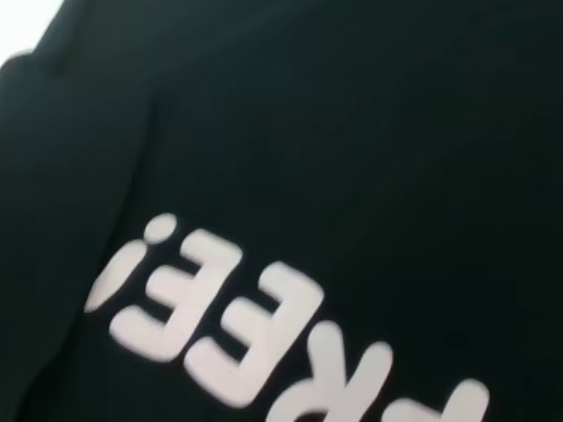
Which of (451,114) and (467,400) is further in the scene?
(451,114)

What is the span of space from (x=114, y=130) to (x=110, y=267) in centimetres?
7.3

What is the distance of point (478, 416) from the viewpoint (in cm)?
29.2

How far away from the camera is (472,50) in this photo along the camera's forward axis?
0.38m

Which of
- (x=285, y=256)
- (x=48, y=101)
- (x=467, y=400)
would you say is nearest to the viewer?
(x=467, y=400)

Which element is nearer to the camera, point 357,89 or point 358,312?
point 358,312

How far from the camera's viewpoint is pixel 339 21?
1.356 feet

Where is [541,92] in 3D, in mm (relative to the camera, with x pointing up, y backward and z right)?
(47, -353, 103)

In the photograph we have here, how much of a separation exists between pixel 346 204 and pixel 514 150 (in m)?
0.07

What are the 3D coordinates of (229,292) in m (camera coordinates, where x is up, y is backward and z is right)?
(-0.031, -0.352, -0.020)

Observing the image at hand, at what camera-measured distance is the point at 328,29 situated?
0.41 meters

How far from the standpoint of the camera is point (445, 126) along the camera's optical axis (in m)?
0.36

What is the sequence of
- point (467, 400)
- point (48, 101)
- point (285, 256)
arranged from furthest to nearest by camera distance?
1. point (48, 101)
2. point (285, 256)
3. point (467, 400)

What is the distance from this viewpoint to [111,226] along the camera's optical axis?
391 mm

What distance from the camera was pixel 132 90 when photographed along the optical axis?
0.43m

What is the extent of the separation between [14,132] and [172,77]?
0.08 m

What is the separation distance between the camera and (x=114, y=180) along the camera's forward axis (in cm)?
40.5

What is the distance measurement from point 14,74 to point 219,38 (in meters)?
0.11

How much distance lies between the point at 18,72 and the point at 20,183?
0.07 meters

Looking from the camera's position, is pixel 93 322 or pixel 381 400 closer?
pixel 381 400

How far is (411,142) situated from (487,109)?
0.03 meters

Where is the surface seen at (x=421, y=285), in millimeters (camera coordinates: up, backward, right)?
(-27, -325, 50)

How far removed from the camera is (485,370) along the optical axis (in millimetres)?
300
